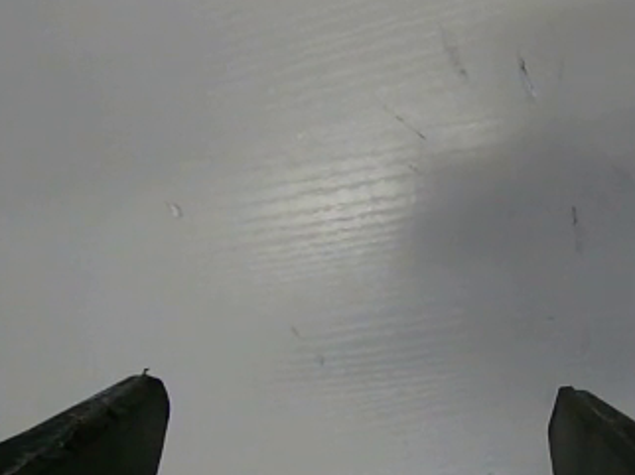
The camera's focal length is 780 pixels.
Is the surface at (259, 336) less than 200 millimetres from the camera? Nope.
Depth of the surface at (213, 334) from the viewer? Approximately 316 millimetres.
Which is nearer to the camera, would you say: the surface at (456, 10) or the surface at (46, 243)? The surface at (456, 10).
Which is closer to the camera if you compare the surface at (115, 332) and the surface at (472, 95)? The surface at (472, 95).
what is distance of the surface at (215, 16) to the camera Approximately 298 millimetres.
